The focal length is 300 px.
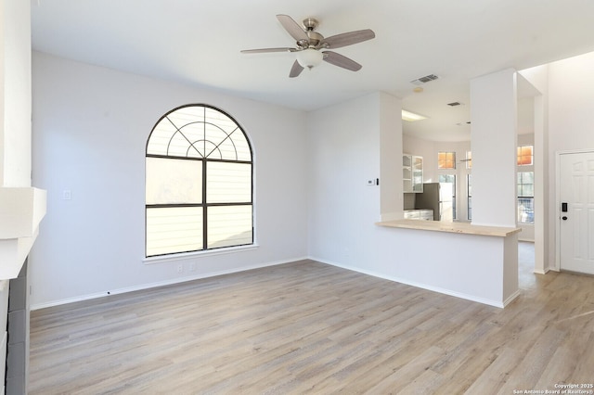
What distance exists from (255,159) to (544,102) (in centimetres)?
481

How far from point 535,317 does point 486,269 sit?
64cm

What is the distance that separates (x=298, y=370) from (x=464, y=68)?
397cm

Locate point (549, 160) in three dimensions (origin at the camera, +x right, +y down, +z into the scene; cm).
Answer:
(417, -60, 491)

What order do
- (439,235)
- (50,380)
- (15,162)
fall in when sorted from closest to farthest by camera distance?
(15,162) → (50,380) → (439,235)

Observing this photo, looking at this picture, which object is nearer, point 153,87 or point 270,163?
point 153,87

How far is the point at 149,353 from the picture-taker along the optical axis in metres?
2.50

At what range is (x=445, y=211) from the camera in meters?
8.53

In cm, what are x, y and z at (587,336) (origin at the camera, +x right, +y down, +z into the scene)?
(264, 126, 270)

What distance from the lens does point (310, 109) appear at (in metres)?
5.86

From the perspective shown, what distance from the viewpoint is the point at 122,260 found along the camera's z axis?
3.99 m

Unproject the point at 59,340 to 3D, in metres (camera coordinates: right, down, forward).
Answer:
(-2.16, 1.31, 2.71)

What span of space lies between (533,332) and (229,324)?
9.59 ft

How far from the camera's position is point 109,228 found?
3.89 meters

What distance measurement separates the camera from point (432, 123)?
6.79 m

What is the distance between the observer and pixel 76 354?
249 cm

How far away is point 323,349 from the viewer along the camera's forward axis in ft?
8.38

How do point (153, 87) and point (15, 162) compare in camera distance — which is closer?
point (15, 162)

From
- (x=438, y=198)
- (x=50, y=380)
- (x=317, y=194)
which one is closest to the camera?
(x=50, y=380)

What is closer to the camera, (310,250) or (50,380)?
(50,380)

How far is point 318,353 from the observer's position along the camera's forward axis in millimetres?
2482

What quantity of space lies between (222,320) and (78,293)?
1975 mm

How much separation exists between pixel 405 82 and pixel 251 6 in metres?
2.61
